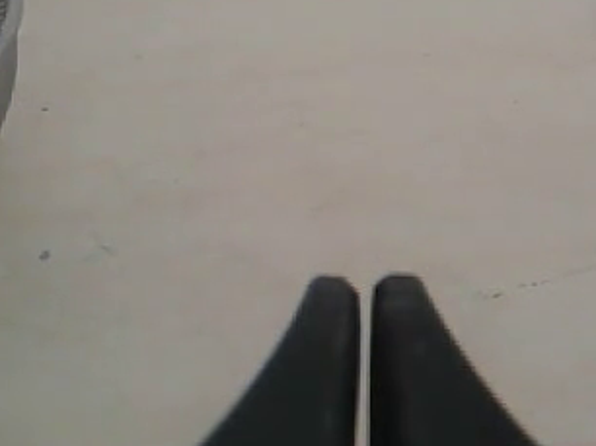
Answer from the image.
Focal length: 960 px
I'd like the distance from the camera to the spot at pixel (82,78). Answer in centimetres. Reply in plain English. The estimated depth of the spot at pixel (82,78) from the camera is 49.8 centimetres.
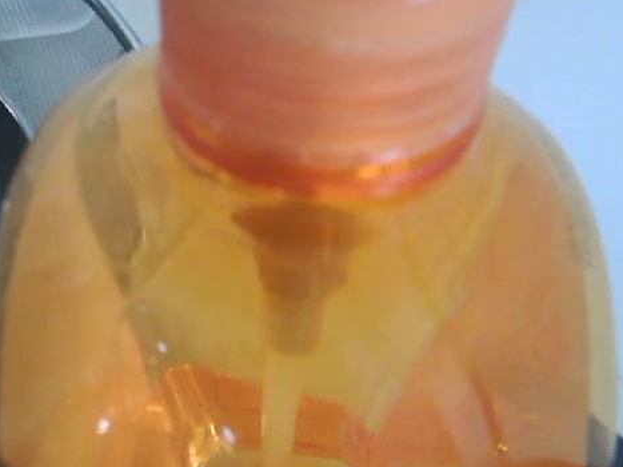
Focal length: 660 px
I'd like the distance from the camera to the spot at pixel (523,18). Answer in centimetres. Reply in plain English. The estimated depth of the spot at pixel (523,18) from the camera is 36.5 centimetres.
